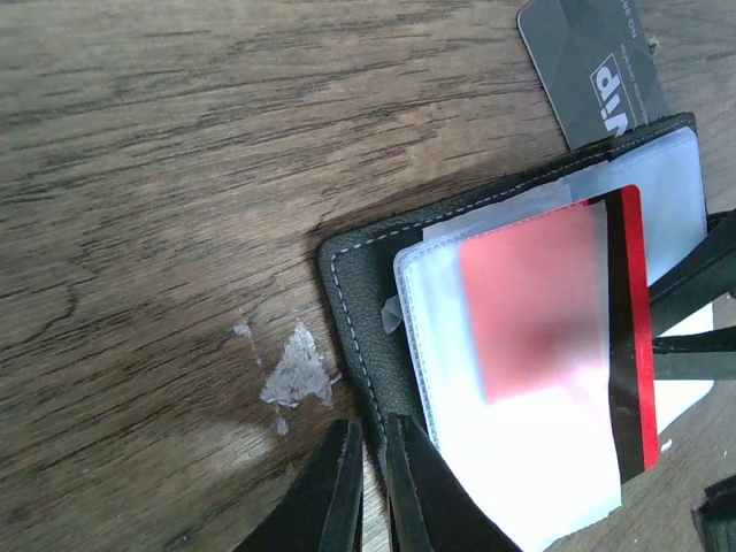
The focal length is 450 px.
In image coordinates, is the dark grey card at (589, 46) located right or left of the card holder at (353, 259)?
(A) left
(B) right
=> (B) right
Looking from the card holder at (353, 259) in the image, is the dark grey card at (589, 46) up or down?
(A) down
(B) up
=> (B) up
